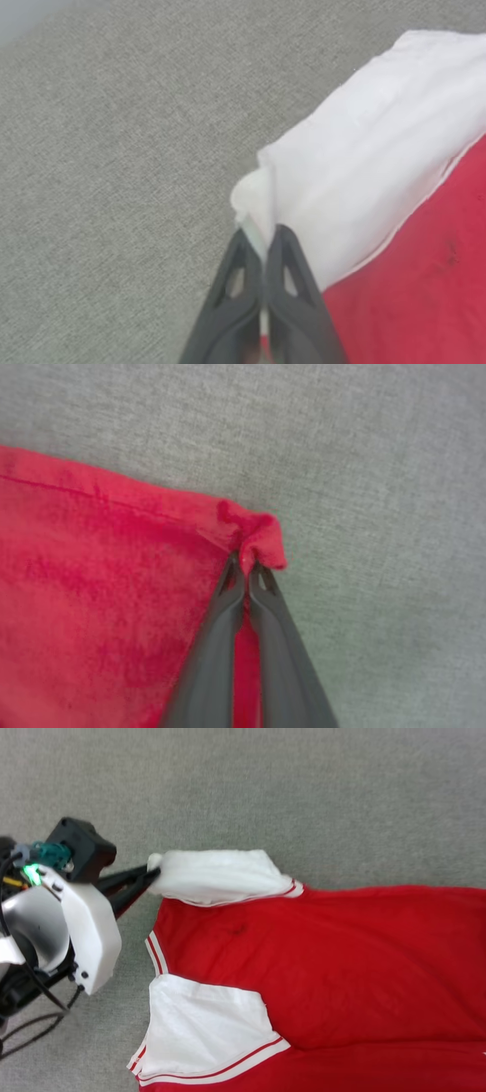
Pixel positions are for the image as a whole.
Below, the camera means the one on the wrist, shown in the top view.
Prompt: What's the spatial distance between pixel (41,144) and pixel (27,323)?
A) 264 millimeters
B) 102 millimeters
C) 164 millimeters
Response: B) 102 millimeters

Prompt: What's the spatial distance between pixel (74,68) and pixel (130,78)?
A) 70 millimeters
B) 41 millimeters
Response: B) 41 millimeters

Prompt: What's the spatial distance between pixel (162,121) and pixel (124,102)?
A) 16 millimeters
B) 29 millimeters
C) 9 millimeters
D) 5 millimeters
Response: B) 29 millimeters

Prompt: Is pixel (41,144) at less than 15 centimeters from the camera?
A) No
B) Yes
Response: A) No

